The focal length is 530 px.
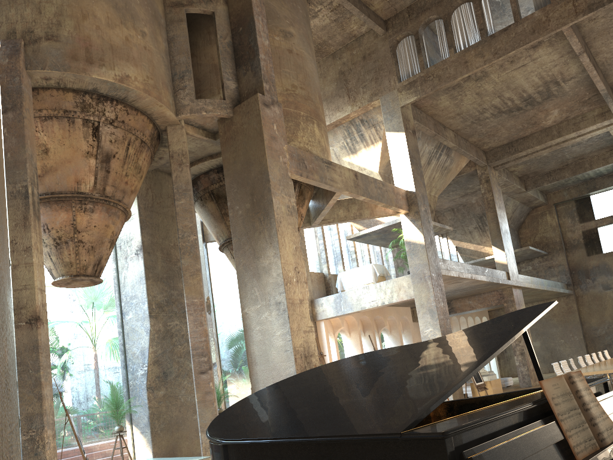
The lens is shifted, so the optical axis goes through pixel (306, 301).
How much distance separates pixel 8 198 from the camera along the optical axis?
7.08 meters

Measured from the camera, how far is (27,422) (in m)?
6.65

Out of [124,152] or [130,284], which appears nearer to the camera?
[124,152]

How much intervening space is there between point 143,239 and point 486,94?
38.4ft

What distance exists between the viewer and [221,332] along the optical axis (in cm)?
5177

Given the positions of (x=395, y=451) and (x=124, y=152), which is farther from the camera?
(x=124, y=152)

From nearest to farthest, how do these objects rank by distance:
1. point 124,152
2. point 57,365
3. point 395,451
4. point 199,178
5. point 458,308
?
point 395,451
point 124,152
point 199,178
point 458,308
point 57,365

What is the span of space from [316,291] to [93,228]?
10.2 m

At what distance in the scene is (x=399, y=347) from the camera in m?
2.26

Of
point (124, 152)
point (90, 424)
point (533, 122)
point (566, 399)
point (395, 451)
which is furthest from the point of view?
point (90, 424)

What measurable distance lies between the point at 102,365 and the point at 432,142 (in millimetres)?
35890

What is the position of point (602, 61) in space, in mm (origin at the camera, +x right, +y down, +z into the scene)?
(8684, -7013, 15433)

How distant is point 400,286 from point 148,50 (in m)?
9.40

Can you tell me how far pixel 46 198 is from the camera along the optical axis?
8.40 m

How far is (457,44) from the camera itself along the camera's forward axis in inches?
570

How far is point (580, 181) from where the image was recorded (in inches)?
1054

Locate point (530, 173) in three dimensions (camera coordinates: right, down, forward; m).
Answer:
(10.39, -5.92, 24.38)

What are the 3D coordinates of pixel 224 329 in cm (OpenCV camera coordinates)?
(-893, 312, 5751)

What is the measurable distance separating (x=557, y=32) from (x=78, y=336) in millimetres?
40689

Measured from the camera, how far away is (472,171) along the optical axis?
21.4 metres

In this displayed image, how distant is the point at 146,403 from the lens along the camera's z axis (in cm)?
1070

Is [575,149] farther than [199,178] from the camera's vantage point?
Yes

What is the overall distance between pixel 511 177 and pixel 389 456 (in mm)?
24929
